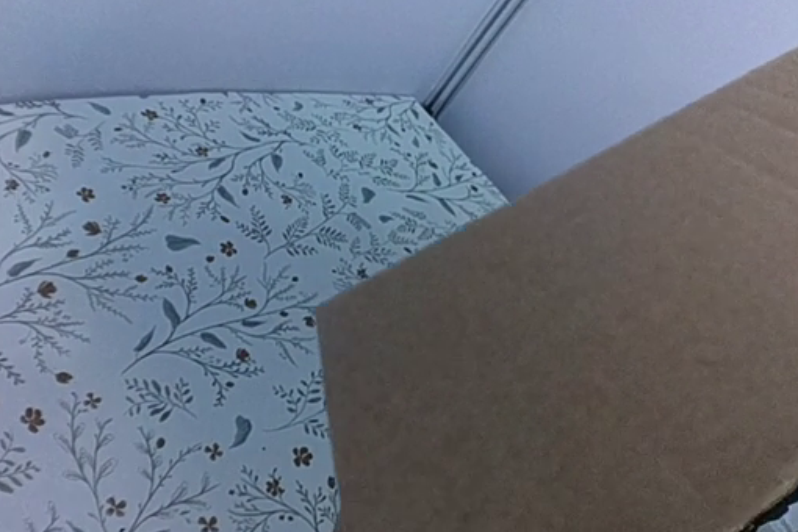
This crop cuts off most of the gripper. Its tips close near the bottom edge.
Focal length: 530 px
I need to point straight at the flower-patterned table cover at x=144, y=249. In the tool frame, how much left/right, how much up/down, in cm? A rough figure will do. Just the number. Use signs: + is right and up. [-25, -8]
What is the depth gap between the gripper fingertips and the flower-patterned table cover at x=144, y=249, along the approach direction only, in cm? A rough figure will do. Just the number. 31
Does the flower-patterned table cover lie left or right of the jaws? left
